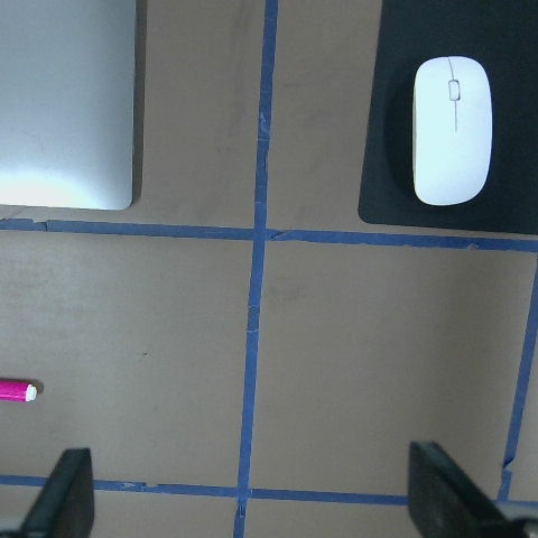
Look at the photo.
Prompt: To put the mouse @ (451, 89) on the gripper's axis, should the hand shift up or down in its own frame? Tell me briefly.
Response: The gripper should go up.

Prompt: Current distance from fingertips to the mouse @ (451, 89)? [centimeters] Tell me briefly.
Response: About 34.4 cm.

